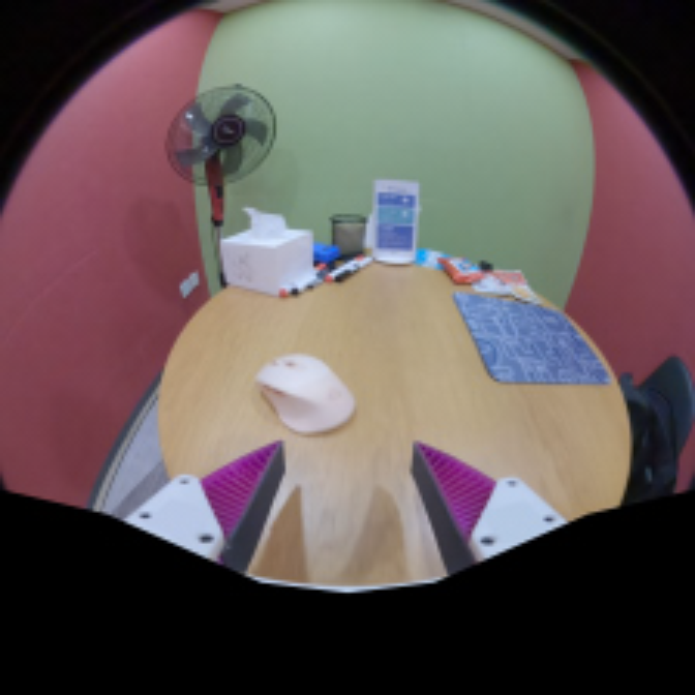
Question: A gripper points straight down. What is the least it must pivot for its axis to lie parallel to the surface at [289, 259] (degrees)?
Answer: 1°

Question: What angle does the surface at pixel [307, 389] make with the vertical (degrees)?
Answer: 68°

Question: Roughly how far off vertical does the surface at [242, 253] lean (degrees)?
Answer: 1°

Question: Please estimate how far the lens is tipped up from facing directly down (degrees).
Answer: 52°

